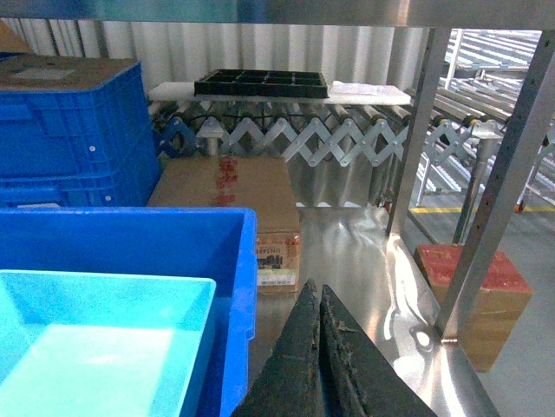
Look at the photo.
Question: depth from camera for the turquoise box near x=95, y=343
Give it in inches.
Answer: 20.1 inches

Question: i need the depth for the red-topped carton near x=495, y=306
Give it in inches.
Answer: 40.2 inches

Question: From the spot at x=289, y=194, how far is the turquoise box near x=95, y=343 in inches?
Answer: 22.3 inches

Question: the depth at the spot at x=256, y=48 in inches?
Answer: 60.9 inches

Question: Is the spot at x=289, y=194 in front of the spot at x=217, y=29, as seen from the camera?
Answer: Yes

Question: does the spot at x=378, y=222 sit closer to the lens than the spot at x=63, y=294 does
Answer: No

Question: From this vantage point, how far off is the spot at x=318, y=364 in inches?
Answer: 3.4 inches

Question: Give the 3D distance separating the spot at x=256, y=48 and the red-topped carton near x=495, y=306. Give it in inches.
Answer: 53.9 inches

